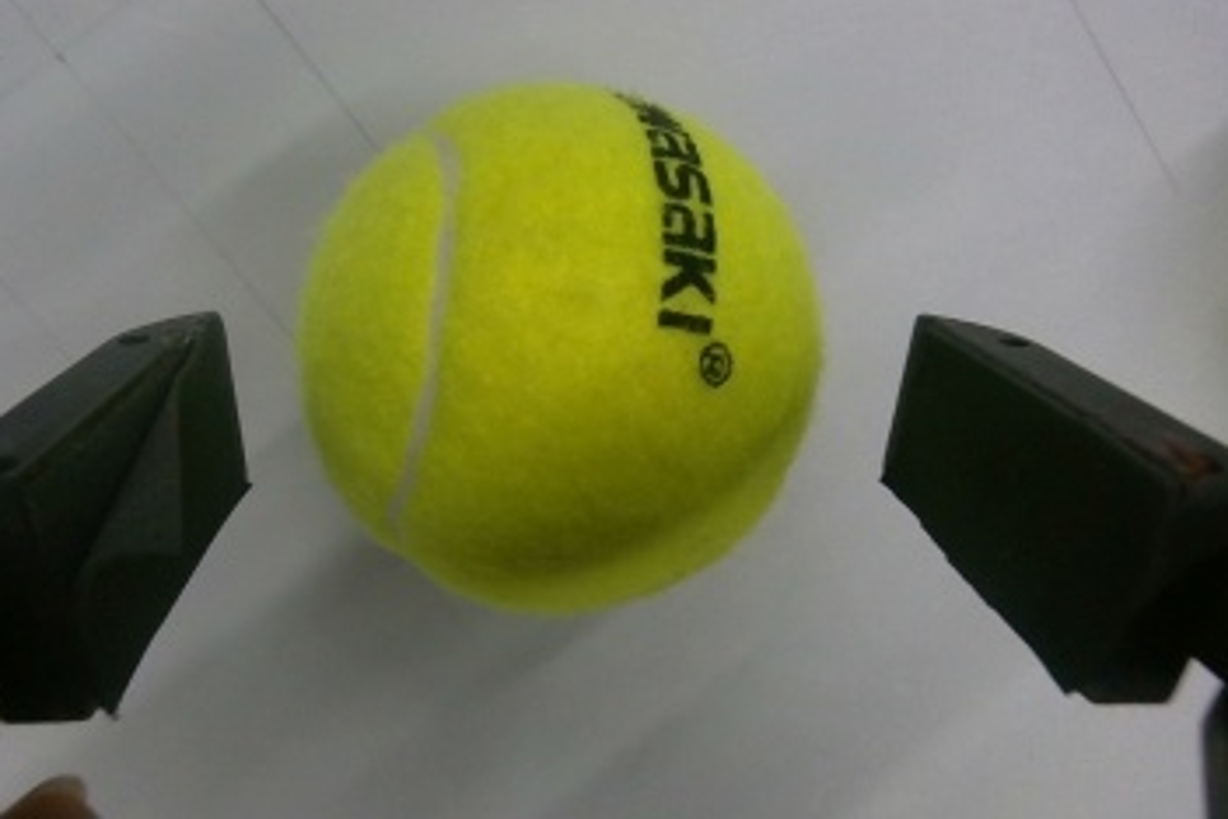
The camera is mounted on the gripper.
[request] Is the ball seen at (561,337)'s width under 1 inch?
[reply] no
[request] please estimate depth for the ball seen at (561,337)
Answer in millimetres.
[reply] 72
